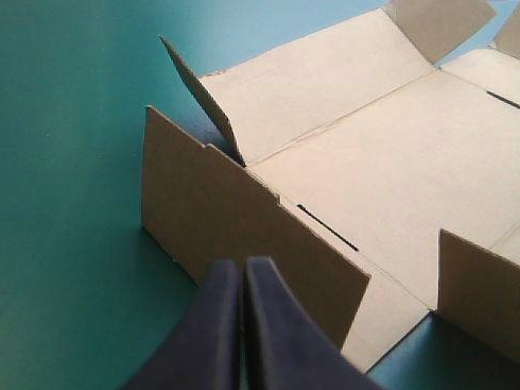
Operator: Along the image's horizontal axis, which side of the jaws does the slit @ (330, 229) fall on?
Robot: right
Operator: Say whether the slit @ (330, 229) appears up or down from the box @ (370, 149) in the image.
Robot: down
Operator: Would going 70 centimetres forward take the gripper's fingertips beyond the box @ (370, 149)? Write 1 for yes and 0 for no.
Robot: 1
Operator: Horizontally speaking, does the box @ (370, 149) need to move left or right to be in the middle of the image?
Robot: left
